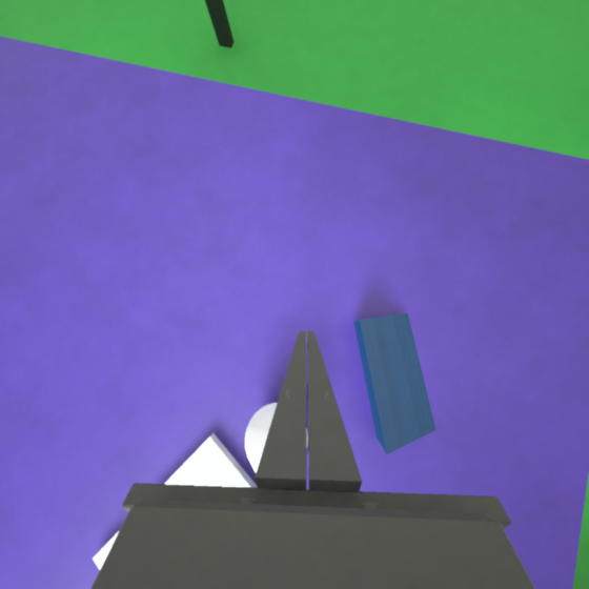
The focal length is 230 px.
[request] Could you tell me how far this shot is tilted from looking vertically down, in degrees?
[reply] 11°.
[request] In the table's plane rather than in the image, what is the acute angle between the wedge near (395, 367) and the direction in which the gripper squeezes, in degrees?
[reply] 81°.
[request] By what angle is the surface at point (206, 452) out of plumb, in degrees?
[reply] 90°.
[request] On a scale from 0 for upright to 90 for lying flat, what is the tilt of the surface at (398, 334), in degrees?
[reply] 62°.
